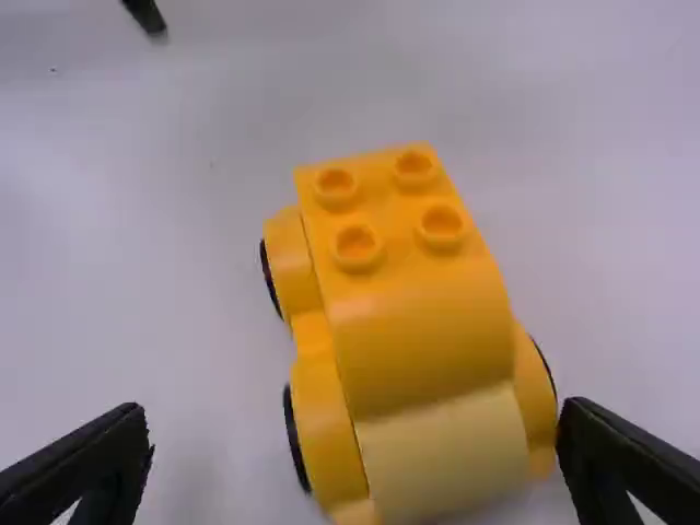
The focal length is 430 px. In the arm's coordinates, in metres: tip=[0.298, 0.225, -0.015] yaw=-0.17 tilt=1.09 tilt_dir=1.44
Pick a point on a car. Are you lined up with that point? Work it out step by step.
Car: at (410, 340)
Going straight down, the gripper lands at: (354, 424)
Offset right in the image: about 0.013 m
Offset up in the image: about 0.007 m
Image right, in the arm's axes = (cos(yaw), sin(yaw)) = (cos(-0.17), sin(-0.17)) = (0.986, -0.169)
Image up, in the arm's axes = (-sin(yaw), cos(yaw)) = (0.169, 0.986)
Move = offset right * image right + offset up * image up = 0.013 * (0.986, -0.169) + 0.007 * (0.169, 0.986) = (0.014, 0.005) m
Goal = tip + move = (0.298, 0.225) + (0.014, 0.005) = (0.312, 0.230) m
Distance to move = sqrt(0.014^2 + 0.005^2) = 0.015 m
Lined up (within 0.02 m)? 0.015 < 0.02, so yes
